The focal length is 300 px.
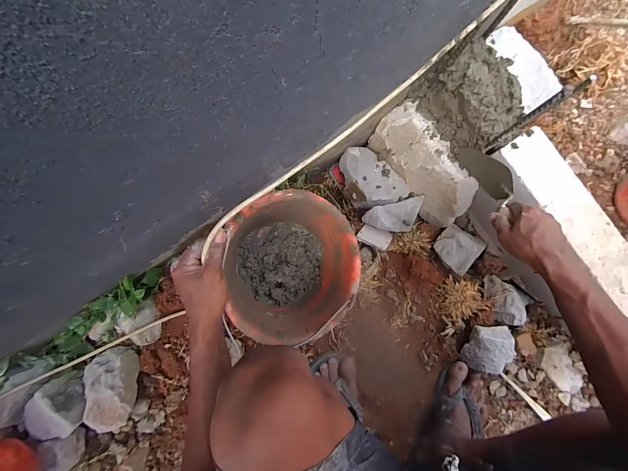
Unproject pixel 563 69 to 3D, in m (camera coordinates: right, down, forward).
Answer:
(0.608, -0.405, 0.720)

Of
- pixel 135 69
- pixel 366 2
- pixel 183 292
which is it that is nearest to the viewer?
pixel 135 69

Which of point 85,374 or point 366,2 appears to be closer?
point 366,2

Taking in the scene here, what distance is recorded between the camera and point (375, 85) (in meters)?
0.51

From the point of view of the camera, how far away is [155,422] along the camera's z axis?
0.61 metres

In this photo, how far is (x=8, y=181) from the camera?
0.895 feet

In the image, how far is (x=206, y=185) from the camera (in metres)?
0.44

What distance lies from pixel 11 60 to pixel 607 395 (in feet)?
2.02

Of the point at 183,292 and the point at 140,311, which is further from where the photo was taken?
the point at 140,311

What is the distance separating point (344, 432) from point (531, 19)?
0.94 metres

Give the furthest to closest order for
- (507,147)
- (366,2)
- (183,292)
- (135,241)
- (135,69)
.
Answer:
(507,147) → (135,241) → (183,292) → (366,2) → (135,69)

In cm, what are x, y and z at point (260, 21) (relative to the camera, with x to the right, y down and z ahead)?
(-4.2, -17.0, 23.5)

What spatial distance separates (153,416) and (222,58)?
26.95 inches

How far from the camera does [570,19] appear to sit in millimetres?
690

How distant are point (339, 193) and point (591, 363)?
0.60 meters

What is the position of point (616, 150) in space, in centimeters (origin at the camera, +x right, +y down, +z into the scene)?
(70.1, -19.7, 68.6)

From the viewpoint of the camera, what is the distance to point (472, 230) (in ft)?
2.55

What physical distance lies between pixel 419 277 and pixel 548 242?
292 mm

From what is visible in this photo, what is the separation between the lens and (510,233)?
482 mm

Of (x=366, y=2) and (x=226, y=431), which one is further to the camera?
(x=366, y=2)

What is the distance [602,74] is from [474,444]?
0.85 m

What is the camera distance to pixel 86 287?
541mm

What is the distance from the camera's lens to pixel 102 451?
591mm
